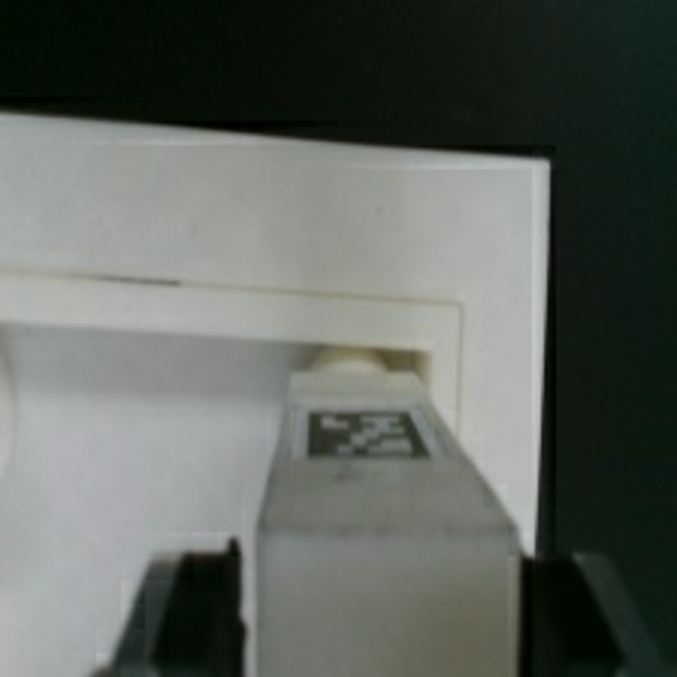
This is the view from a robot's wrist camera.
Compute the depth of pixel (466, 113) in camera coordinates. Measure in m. Its depth is about 0.143 metres.
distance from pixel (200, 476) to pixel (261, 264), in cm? It comes to 5.2 centimetres.
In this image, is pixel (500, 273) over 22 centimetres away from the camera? No
